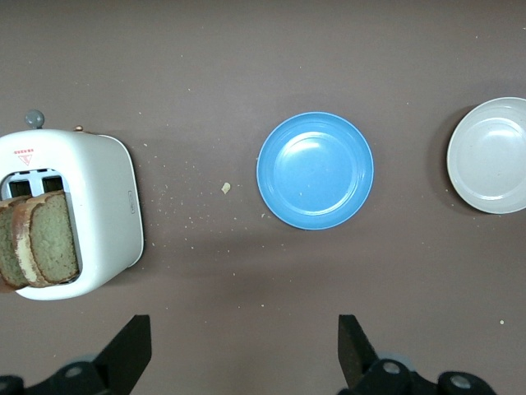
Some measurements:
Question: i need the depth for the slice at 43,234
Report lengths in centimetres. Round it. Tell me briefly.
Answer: It's roughly 36 centimeters from the lens.

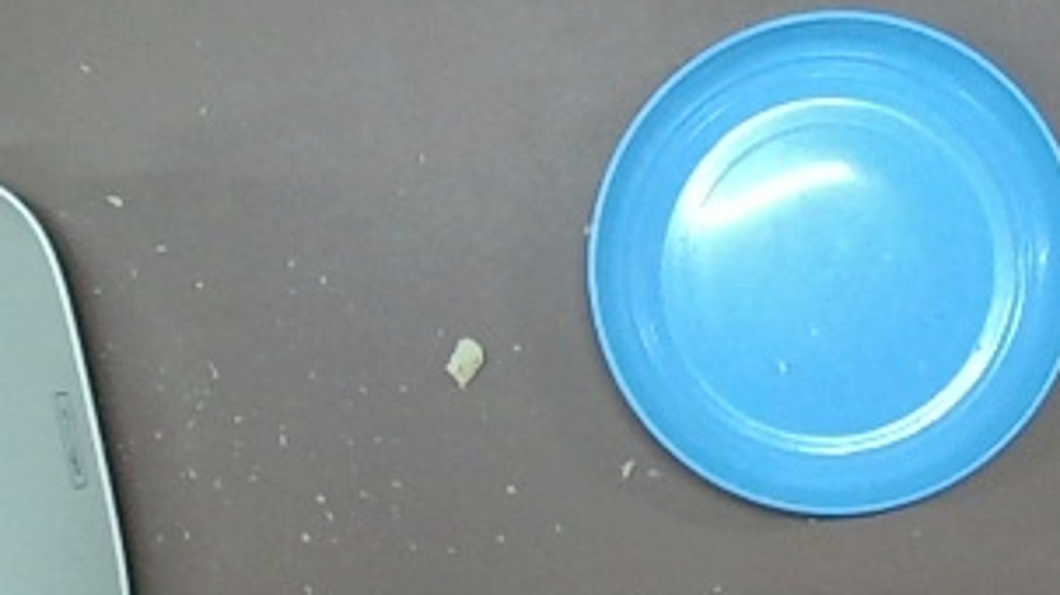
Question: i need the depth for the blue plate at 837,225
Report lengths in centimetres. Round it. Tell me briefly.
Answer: It's roughly 55 centimeters from the lens.

